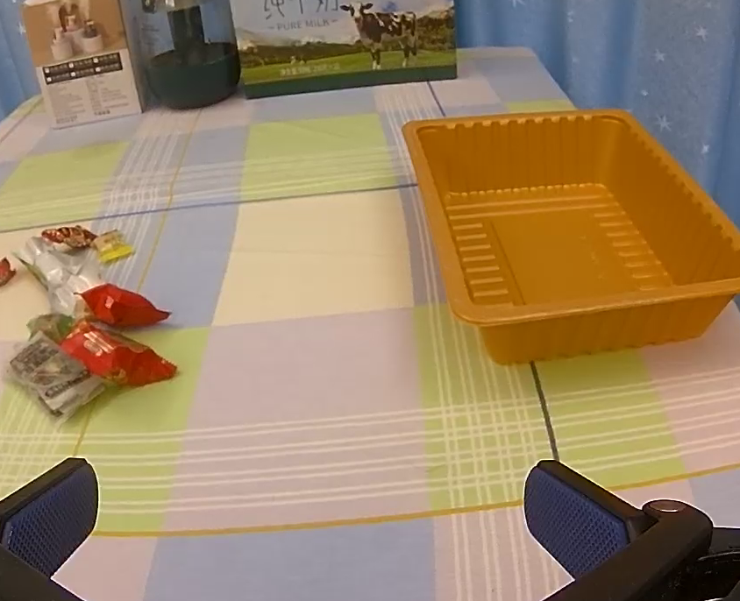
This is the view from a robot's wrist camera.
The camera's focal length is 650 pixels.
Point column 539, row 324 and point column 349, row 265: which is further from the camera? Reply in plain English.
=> It's point column 349, row 265.
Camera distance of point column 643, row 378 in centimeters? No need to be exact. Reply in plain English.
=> It's 39 cm away.
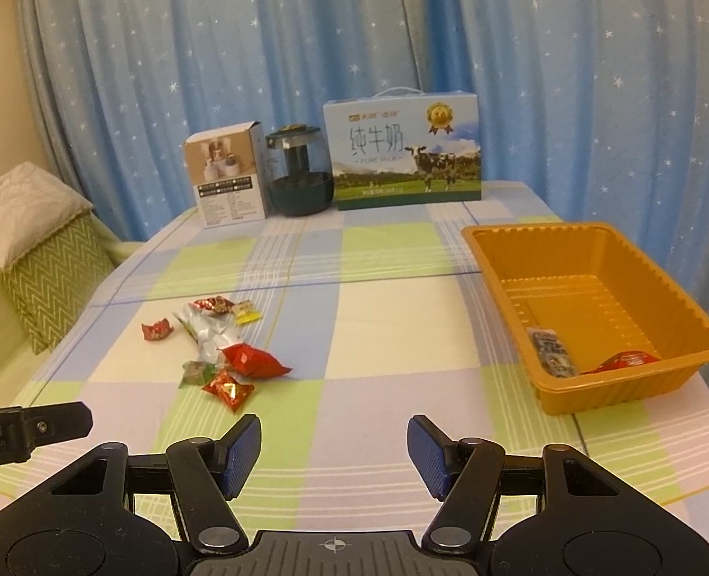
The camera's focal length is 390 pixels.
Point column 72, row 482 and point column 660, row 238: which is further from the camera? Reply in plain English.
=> It's point column 660, row 238.
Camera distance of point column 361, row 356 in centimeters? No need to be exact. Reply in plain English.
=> It's 38 cm away.
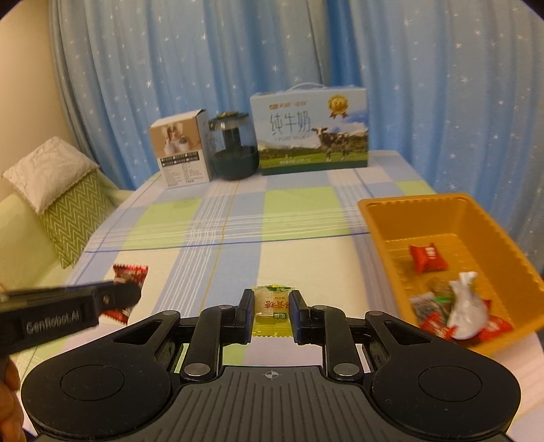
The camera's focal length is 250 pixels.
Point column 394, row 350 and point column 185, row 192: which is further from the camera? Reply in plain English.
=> It's point column 185, row 192.
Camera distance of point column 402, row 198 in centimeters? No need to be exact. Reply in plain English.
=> It's 35 cm away.
